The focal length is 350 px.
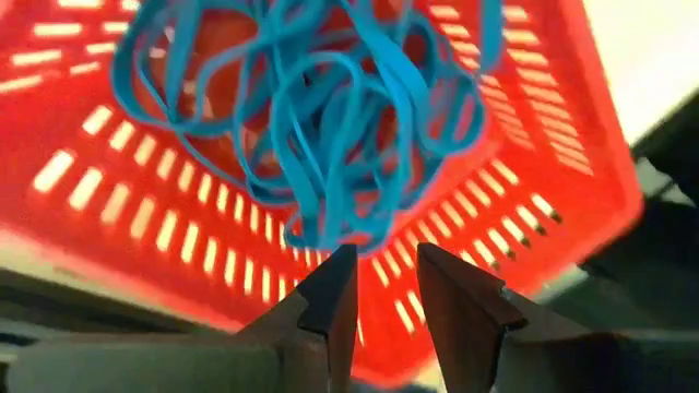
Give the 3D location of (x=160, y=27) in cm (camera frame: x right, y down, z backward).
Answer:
(-5.4, -4.8, -9.8)

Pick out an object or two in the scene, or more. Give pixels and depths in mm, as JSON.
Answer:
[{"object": "red basket", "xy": [524, 164], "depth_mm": 141}]

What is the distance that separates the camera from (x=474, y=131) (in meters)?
0.121

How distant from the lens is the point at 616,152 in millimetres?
96

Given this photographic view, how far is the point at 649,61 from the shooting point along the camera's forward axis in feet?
0.502

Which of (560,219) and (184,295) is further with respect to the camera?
(560,219)

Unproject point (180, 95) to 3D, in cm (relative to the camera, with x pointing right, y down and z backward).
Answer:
(-5.3, -3.2, -10.8)

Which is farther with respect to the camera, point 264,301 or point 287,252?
point 287,252

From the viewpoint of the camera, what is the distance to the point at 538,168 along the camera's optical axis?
0.136m

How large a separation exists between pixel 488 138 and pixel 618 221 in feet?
0.182

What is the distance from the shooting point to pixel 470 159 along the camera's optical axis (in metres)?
0.153

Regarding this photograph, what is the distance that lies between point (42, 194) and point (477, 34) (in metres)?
0.114

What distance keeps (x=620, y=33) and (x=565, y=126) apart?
0.242 ft

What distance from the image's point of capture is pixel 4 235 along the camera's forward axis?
66 millimetres

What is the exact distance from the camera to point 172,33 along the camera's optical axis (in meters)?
0.101

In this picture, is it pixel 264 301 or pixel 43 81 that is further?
pixel 264 301

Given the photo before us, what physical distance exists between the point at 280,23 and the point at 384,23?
0.112 feet

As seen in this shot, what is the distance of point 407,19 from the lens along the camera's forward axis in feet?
0.352
